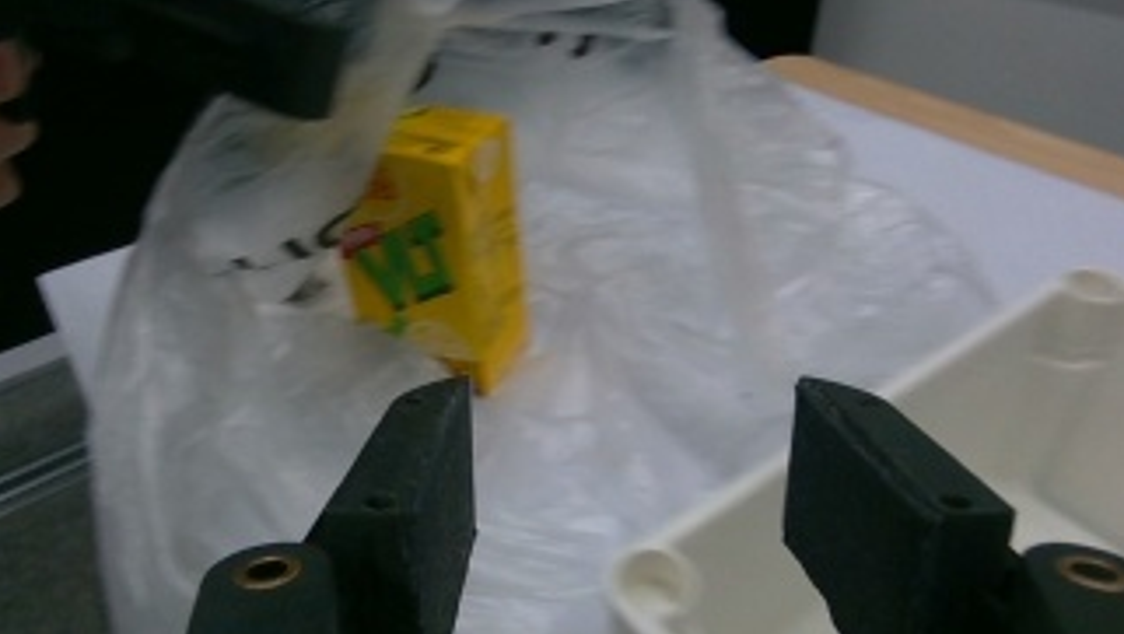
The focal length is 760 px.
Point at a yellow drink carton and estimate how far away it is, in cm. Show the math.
Location: (432, 246)
Edges: (415, 106), (441, 357)
Size in pixels = √((441 - 415)² + (357 - 106)²) = 252 px
Real size ≈ 9.7 cm
Distance from the camera = focal length · real size / size in pixels = 760 · 9.7 / 252 = 29.3 cm
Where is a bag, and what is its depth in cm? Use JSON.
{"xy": [600, 317], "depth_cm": 35.0}
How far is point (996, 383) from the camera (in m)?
0.23
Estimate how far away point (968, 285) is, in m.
0.35
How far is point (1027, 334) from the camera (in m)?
0.23
